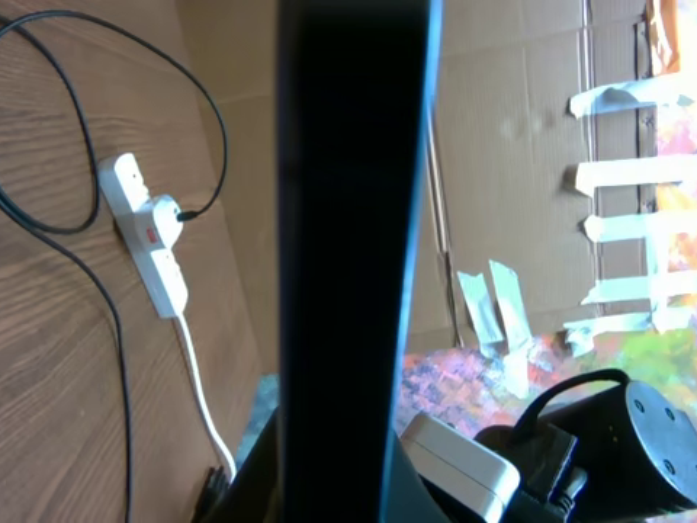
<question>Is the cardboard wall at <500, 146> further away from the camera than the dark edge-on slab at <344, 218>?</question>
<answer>yes</answer>
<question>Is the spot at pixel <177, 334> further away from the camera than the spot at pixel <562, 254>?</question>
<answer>no</answer>
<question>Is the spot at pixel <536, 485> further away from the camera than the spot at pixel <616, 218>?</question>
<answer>no</answer>
